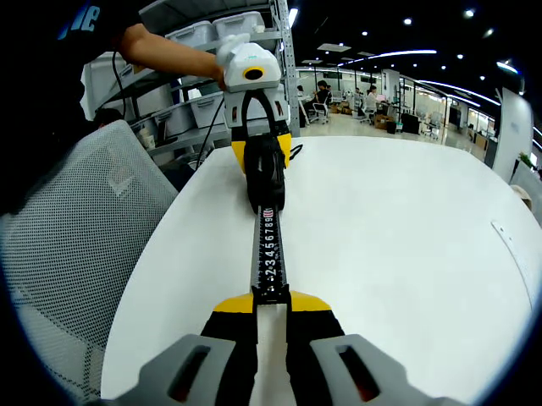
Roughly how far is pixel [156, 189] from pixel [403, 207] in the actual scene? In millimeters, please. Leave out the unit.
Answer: 402
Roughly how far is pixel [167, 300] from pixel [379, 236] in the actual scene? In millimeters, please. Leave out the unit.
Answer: 231
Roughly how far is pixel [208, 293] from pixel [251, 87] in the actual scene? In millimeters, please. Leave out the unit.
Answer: 257
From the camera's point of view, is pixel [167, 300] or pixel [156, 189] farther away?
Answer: pixel [156, 189]
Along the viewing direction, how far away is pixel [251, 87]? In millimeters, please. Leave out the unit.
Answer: 208
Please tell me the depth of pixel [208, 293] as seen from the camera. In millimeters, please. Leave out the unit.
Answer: 142
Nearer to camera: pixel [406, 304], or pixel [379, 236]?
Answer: pixel [406, 304]
